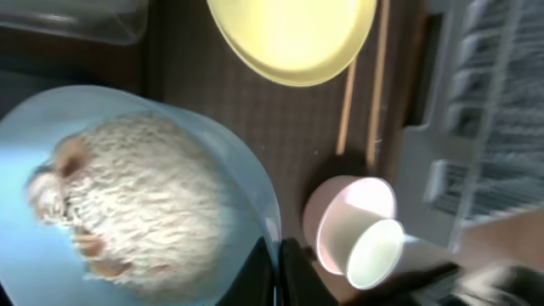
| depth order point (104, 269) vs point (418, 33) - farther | point (418, 33) |
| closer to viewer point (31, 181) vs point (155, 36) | point (31, 181) |
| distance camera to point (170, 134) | 12 centimetres |
